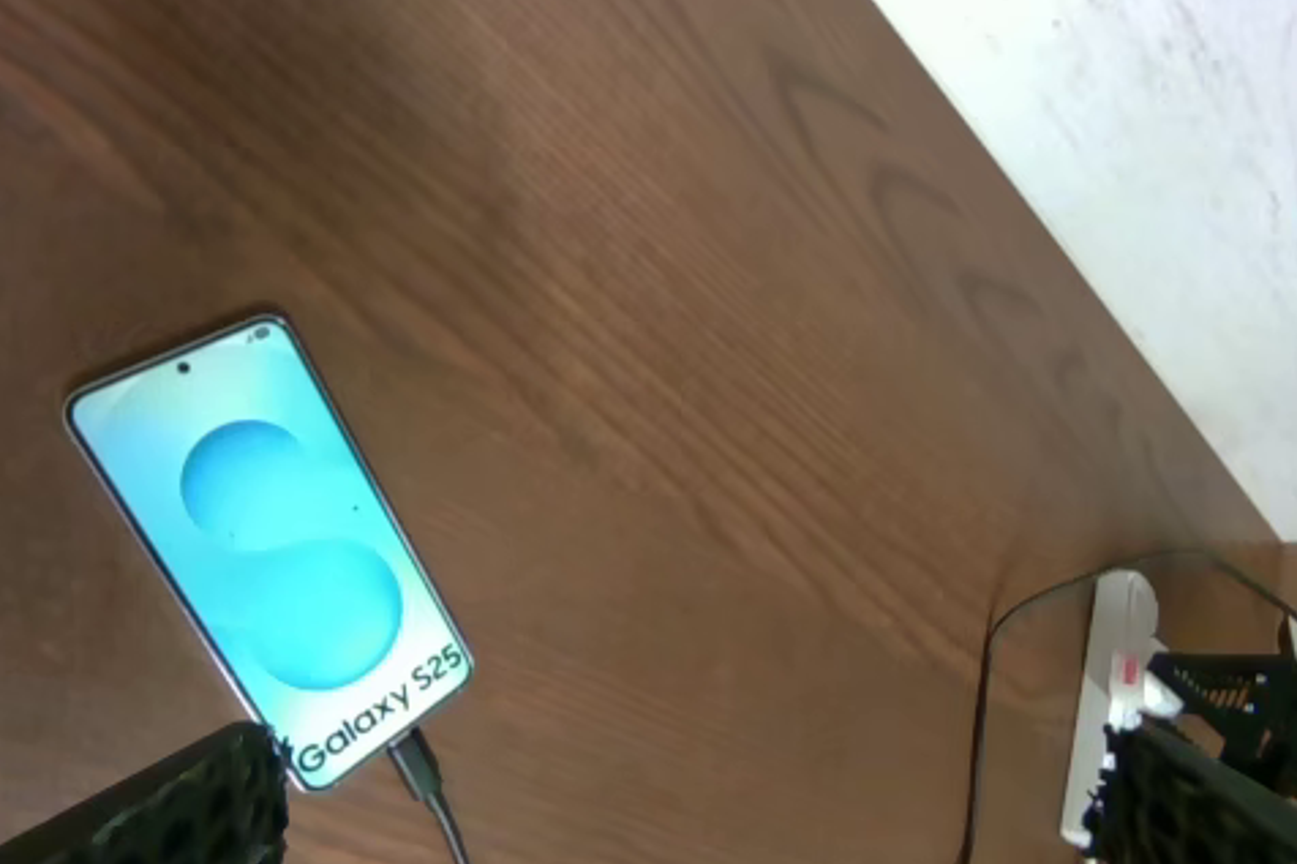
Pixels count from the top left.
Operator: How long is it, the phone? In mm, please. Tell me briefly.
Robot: About 142 mm.
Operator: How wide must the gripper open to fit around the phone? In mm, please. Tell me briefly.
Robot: 68 mm
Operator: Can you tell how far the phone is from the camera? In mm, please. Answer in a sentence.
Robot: The camera is 269 mm from the phone.
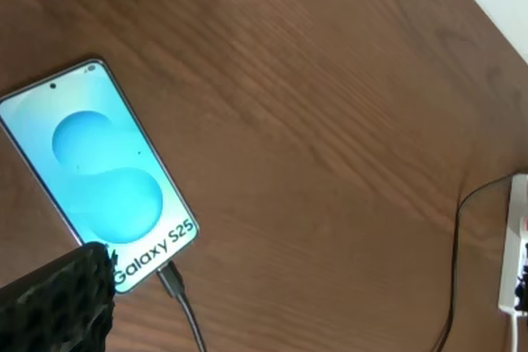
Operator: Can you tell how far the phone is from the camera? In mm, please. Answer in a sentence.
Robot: The camera is 276 mm from the phone.
